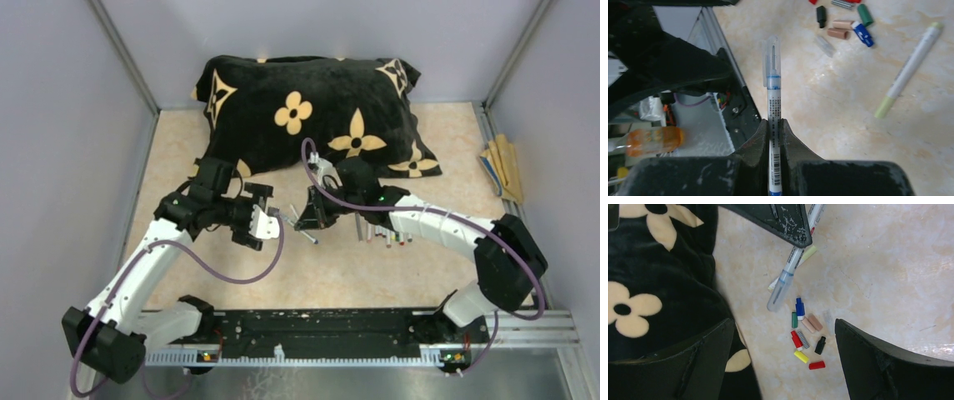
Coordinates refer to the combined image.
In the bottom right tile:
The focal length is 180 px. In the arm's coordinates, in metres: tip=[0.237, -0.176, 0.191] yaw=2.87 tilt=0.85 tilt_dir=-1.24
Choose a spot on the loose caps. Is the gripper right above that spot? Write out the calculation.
Loose caps: pixel (803, 338)
Where the gripper would land: (841, 295)
Gap right in the image ≈ -0.063 m
Gap up in the image ≈ -0.088 m
Image right, in the arm's axes = (cos(yaw), sin(yaw)) = (cos(2.87), sin(2.87)) = (-0.963, 0.268)
Image up, in the arm's axes = (-sin(yaw), cos(yaw)) = (-0.268, -0.963)
Move = gap right × image right + gap up × image up = -0.063 × (-0.963, 0.268) + (-0.088) × (-0.268, -0.963) = (0.084, 0.068) m
Target = tip + move = (0.237, -0.176) + (0.084, 0.068) = (0.321, -0.108) m
Length of the move = √(0.084² + 0.068²) = 0.108 m
Lined up (within 0.02 m)? 0.108 ≥ 0.02, so no
